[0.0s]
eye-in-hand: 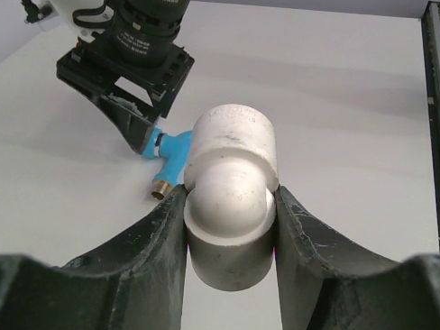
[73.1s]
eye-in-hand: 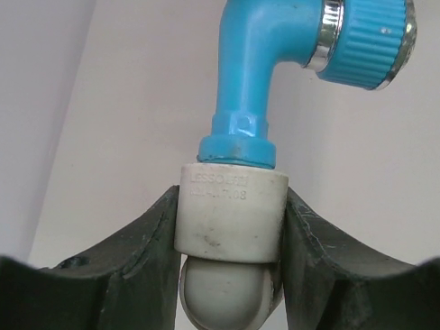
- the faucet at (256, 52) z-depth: 12cm
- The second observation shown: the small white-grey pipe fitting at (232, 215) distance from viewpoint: 11cm
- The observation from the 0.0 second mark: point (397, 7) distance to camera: 66cm
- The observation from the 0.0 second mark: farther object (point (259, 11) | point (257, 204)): Point (259, 11)
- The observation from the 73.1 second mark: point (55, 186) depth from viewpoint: 69cm
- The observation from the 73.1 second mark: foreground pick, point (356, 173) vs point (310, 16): Point (310, 16)
